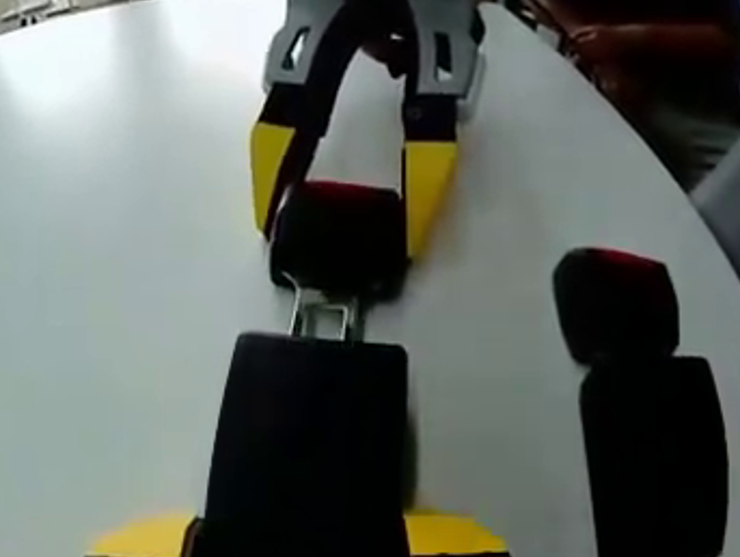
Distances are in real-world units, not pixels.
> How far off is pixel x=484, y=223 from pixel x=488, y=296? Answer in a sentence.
The actual distance between pixel x=488, y=296 and pixel x=484, y=223 is close to 4.7cm.
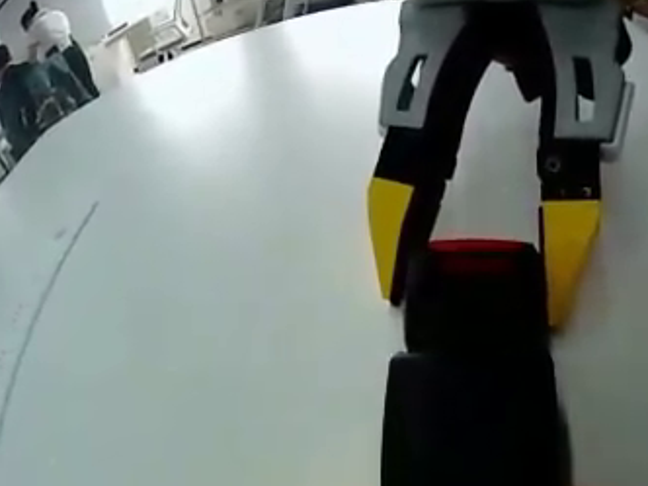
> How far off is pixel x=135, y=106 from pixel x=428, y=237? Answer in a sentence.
The actual distance between pixel x=428, y=237 and pixel x=135, y=106 is close to 50.3cm.
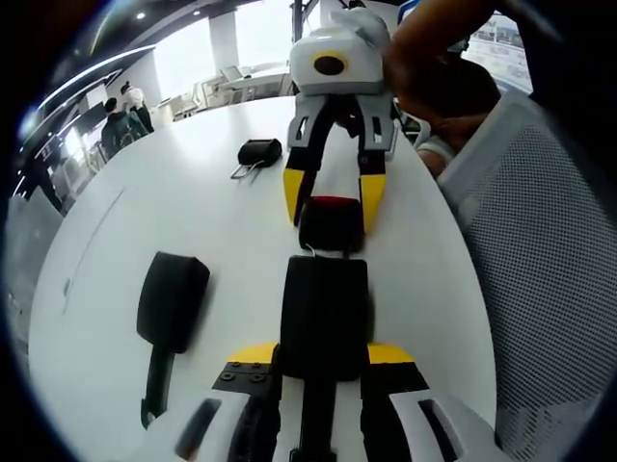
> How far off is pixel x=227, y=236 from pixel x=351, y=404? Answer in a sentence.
The actual distance between pixel x=351, y=404 and pixel x=227, y=236 is close to 16.9cm.
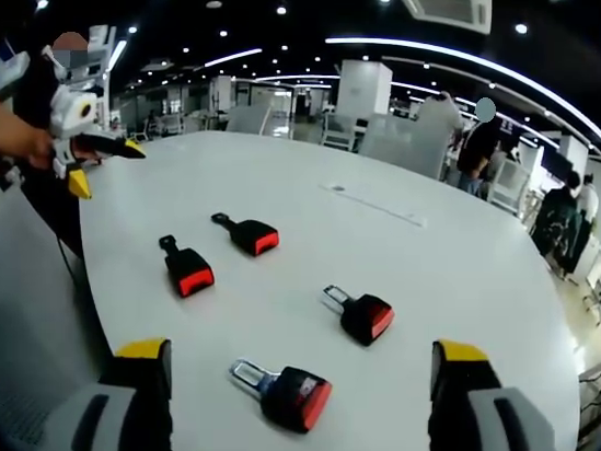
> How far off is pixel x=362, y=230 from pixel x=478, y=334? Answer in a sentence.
The actual distance between pixel x=478, y=334 and pixel x=362, y=230 is close to 28.8cm.
